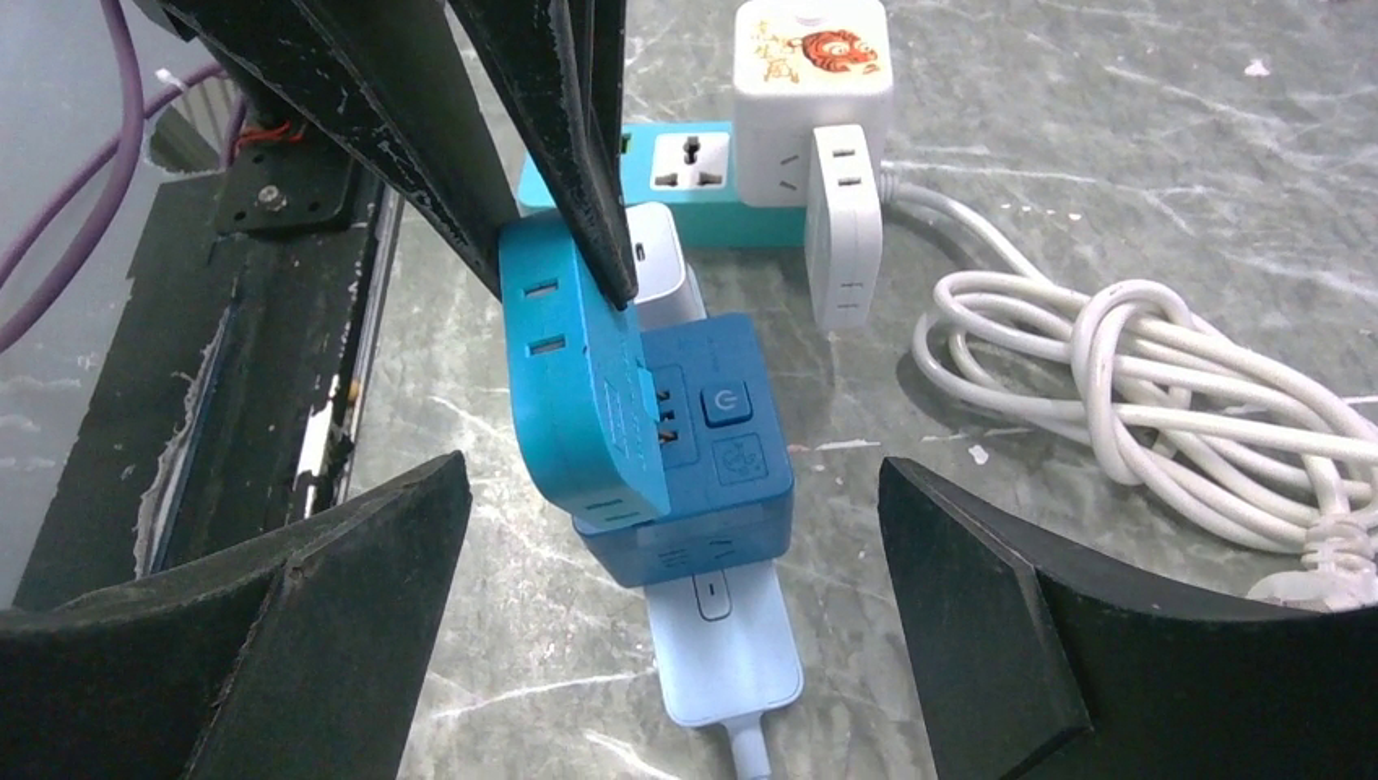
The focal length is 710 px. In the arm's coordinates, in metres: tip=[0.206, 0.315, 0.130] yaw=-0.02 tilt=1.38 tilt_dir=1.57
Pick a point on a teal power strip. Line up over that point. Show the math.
Teal power strip: at (676, 155)
Going straight down, the gripper lands at: (696, 534)
Offset right in the picture ≈ -0.015 m
Offset up in the picture ≈ 0.190 m
Picture right, in the arm's axes = (cos(yaw), sin(yaw)) = (cos(-0.02), sin(-0.02)) = (1.000, -0.020)
Picture up, in the arm's axes = (-sin(yaw), cos(yaw)) = (0.020, 1.000)
Move = offset right · picture right + offset up · picture up = -0.015 · (1.000, -0.020) + 0.190 · (0.020, 1.000) = (-0.011, 0.190) m
Target = tip + move = (0.206, 0.315) + (-0.011, 0.190) = (0.195, 0.505) m
Distance to move = √((-0.011)² + 0.190²) = 0.190 m
Lined up before the move (within 0.02 m)? 0.190 ≥ 0.02, so no
